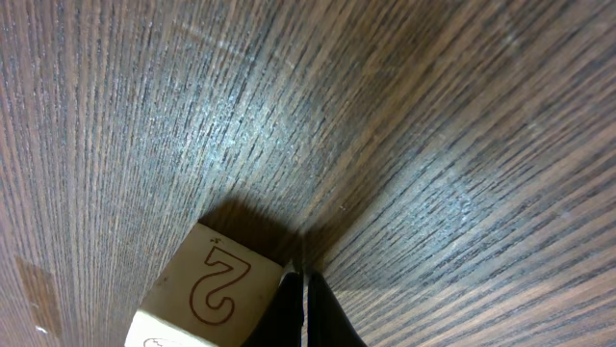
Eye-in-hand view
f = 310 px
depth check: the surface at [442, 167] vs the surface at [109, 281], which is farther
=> surface at [109, 281]
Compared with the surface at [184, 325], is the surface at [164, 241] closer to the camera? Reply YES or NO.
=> NO
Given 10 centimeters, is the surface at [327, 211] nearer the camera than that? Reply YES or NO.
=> YES
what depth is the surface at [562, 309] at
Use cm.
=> 8.1
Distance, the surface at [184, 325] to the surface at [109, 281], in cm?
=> 7.9
